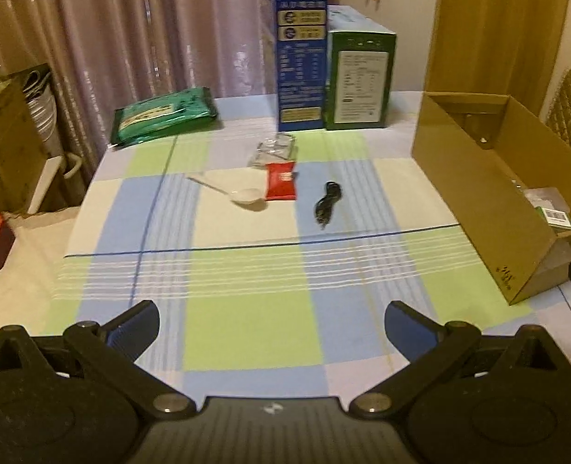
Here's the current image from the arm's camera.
Quick one: depth of the red sachet near (280, 181)? (Unit: centimetres) Answer in a sentence.
Its depth is about 52.2 cm.

Quick one: depth of the point at (237, 92)? (Unit: centimetres) Answer in a sentence.
Its depth is about 155.6 cm.

Quick one: depth of the matt checked cloth near (257, 332)? (Unit: centimetres) Answer in a sentence.
Its depth is about 37.3 cm.

Quick one: depth of the curtain near (136, 17)? (Unit: centimetres) Answer in a sentence.
Its depth is about 117.5 cm.

